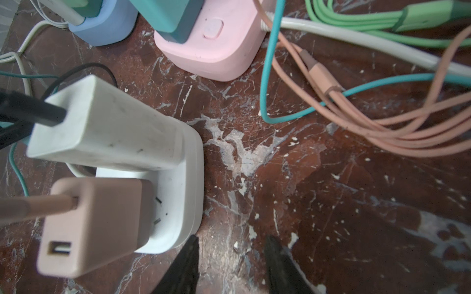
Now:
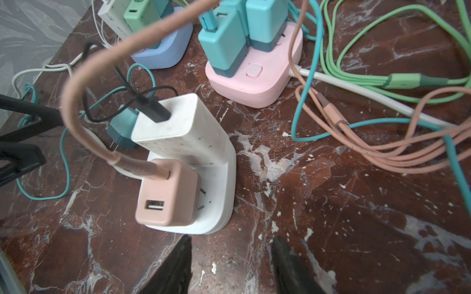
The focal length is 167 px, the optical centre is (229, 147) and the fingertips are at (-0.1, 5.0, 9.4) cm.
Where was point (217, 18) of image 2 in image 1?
out of view
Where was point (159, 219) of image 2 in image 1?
[66, 268]
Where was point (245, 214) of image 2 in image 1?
[218, 219]
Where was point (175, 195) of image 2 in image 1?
[86, 231]
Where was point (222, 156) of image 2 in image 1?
[170, 156]
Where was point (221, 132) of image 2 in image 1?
[165, 124]
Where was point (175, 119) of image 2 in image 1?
[69, 120]
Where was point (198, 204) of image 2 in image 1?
[154, 217]
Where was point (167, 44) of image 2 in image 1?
[109, 9]
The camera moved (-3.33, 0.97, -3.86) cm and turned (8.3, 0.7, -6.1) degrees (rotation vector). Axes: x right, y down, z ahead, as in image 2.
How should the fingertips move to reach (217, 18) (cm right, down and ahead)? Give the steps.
Match in image 1: out of view, so can't triangulate
Estimated depth ≈ 15.6 cm
Right of the camera ≈ -1.1 cm
Down from the camera ≈ -11.4 cm
From the fingertips = (right, down, depth) − fingertips = (-1.1, -11.4, 15.6) − (-0.1, 5.0, 9.4) = (-1.0, -16.4, 6.2) cm
Would closing now pinch that exact spot? no
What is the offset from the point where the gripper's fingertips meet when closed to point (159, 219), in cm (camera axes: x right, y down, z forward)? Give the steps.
Match in image 1: (66, 268)
Lens distortion: small
Corrected for the turn = (66, 268) rotated by (-8.3, -0.7, 6.1) degrees = (27, 290)
Parallax in x = 27 − 159 = -132 px
Pixels from centre = 27 − 229 = -202 px
Depth = (focal length × move right − pixels from centre × move ahead) ÷ parallax = (167 × (-3.33) − (-202) × (-3.86)) ÷ (-132) = (-556.11 − 779.72) ÷ (-132) = -1335.83 ÷ (-132) = 10.1 cm
Right of the camera ≈ -4.3 cm
Down from the camera ≈ 4.1 cm
From the fingertips = (right, down, depth) − fingertips = (-4.3, 4.1, 10.1) − (-0.1, 5.0, 9.4) = (-4.2, -0.9, 0.7) cm
Would closing now pinch that exact spot? maybe
